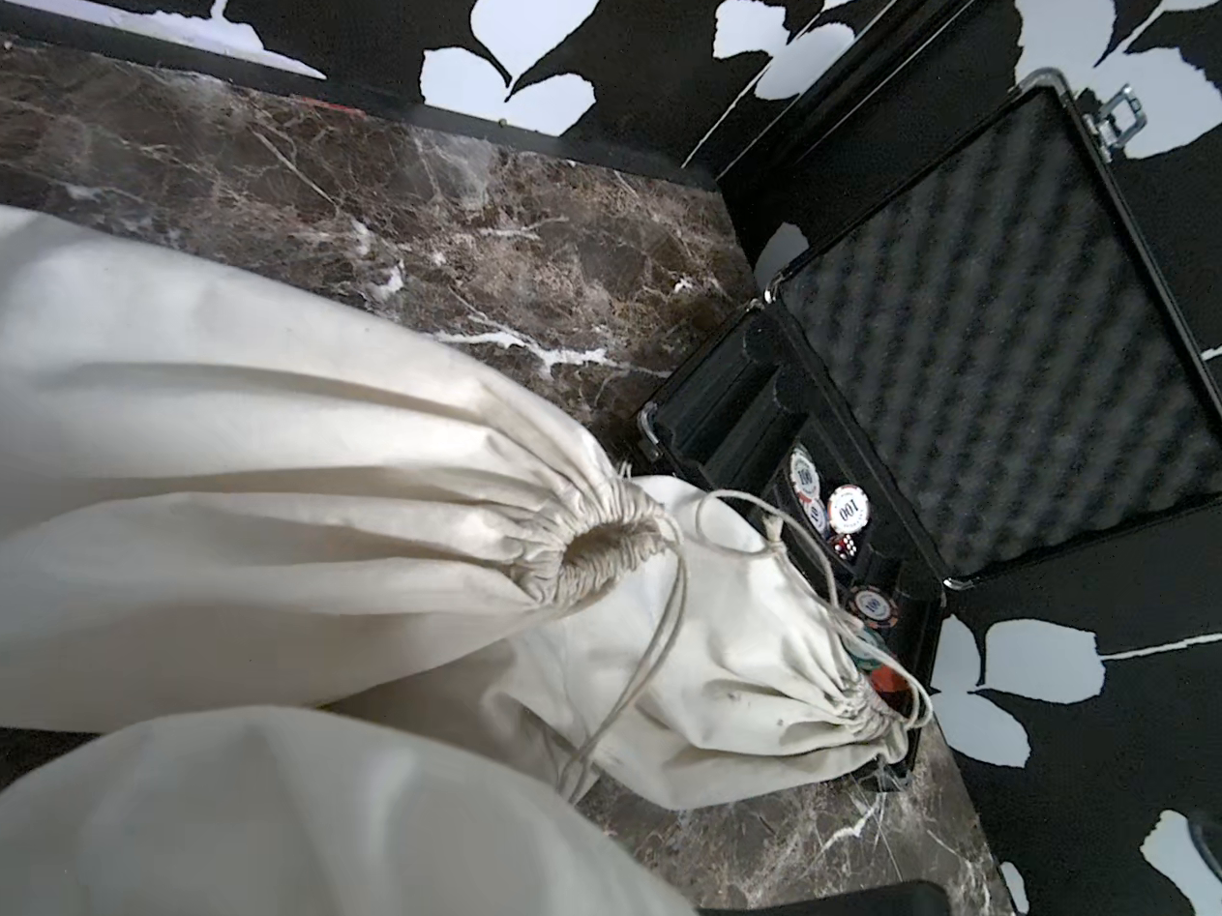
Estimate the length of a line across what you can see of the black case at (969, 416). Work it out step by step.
Real size: about 29.8 cm
Endpoints: (832, 239), (1070, 548)
Size in the image = sqrt((1070 - 832)^2 + (548 - 239)^2) = 390 px
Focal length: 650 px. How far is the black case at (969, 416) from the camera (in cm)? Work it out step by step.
Distance = focal length * real size / size in the image = 650 * 29.8 / 390 = 49.7 cm
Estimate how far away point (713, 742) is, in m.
0.258
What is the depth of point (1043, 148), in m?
0.408
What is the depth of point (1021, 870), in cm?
62.6
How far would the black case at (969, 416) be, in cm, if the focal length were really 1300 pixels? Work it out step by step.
Distance = focal length * real size / size in the image = 1300 * 29.8 / 390 = 99.3 cm
